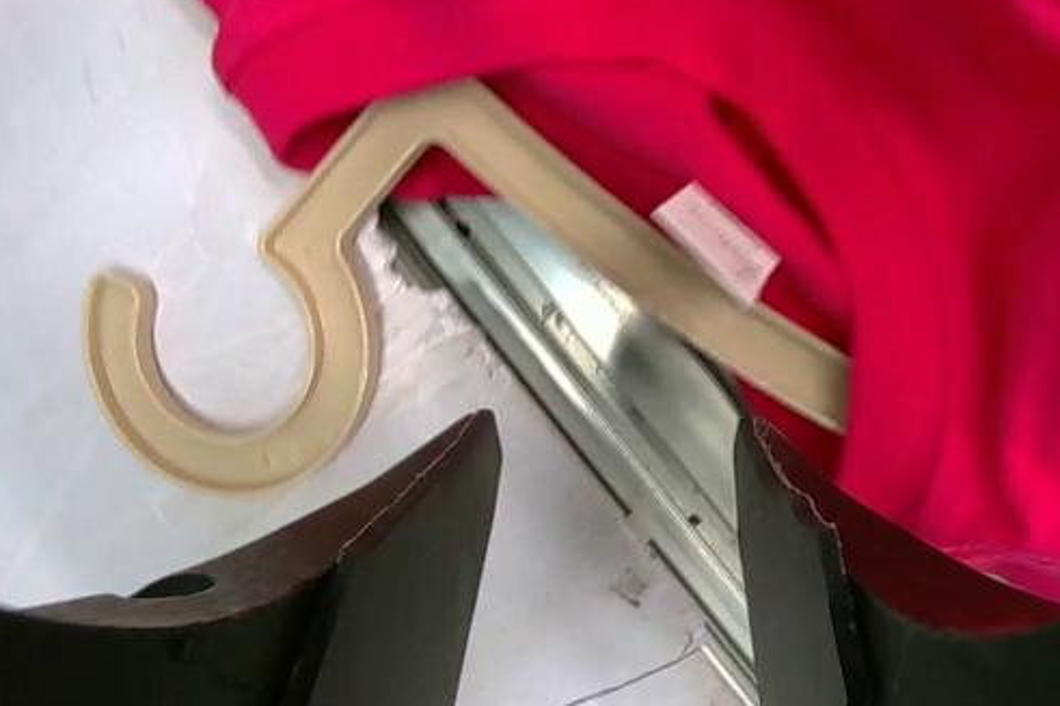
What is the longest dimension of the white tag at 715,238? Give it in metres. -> Measured end to end, the white tag at 715,238 is approximately 0.028m.
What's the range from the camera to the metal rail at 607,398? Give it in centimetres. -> The metal rail at 607,398 appears at a camera distance of 21.2cm.
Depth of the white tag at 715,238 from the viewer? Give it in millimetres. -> The white tag at 715,238 lies at roughly 181mm from the camera.
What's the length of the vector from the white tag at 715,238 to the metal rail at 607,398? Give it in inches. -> The distance separating the white tag at 715,238 and the metal rail at 607,398 is roughly 2.1in.
